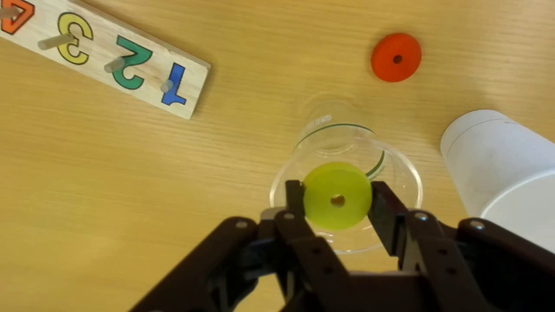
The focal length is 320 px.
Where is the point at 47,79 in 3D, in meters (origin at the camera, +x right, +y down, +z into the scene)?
(-0.209, -0.071, 0.287)

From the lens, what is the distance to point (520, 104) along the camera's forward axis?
0.887 ft

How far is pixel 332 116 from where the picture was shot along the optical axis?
0.287m

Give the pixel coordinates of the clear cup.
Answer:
(327, 136)

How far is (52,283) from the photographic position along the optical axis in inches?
18.20

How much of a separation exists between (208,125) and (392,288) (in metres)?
0.243

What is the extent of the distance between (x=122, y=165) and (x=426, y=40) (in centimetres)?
31.0

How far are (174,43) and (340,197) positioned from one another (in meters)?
0.189

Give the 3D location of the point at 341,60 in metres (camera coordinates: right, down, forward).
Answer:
(0.052, -0.080, 0.260)

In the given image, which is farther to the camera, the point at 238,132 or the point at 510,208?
the point at 238,132

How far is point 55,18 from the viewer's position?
0.246m

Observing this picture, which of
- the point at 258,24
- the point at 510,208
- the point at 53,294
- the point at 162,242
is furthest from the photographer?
the point at 53,294

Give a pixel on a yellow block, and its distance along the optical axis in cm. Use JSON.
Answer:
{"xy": [337, 180], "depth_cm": 16.4}

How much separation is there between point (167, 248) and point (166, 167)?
0.421 feet

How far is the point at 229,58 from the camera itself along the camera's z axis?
0.266 metres

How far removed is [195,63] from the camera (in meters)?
0.257

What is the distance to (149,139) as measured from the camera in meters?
0.315

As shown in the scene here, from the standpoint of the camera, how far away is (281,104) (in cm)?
28.5

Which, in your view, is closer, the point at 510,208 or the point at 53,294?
the point at 510,208
